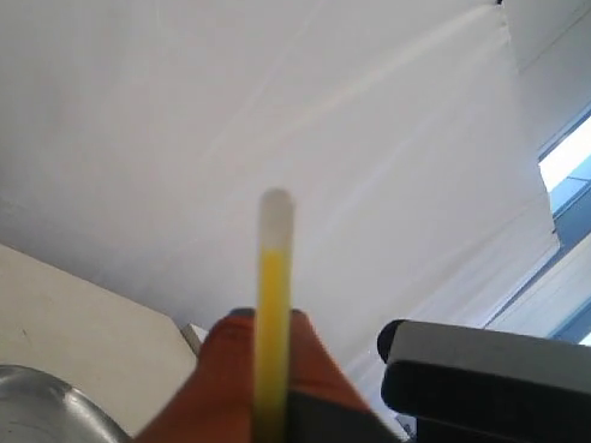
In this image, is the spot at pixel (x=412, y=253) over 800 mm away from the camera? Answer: yes
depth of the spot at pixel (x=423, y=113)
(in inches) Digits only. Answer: 56.4
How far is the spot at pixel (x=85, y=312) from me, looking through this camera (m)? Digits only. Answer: 0.875
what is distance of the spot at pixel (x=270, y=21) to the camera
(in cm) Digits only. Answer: 99.4
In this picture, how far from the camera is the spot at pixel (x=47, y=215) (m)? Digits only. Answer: 0.978
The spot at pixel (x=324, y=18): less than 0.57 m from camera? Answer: no
